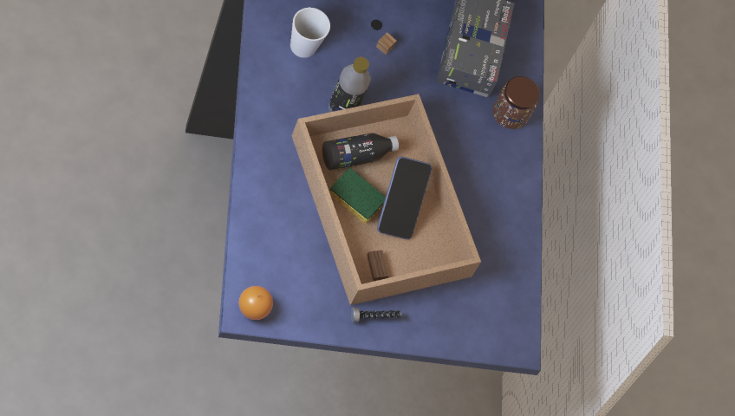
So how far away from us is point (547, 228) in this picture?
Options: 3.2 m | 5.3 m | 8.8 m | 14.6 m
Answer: 5.3 m
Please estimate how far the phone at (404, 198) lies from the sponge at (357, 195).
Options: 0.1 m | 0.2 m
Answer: 0.1 m
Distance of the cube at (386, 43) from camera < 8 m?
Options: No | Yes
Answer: Yes
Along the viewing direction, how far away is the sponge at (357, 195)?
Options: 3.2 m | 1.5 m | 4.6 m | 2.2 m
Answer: 4.6 m
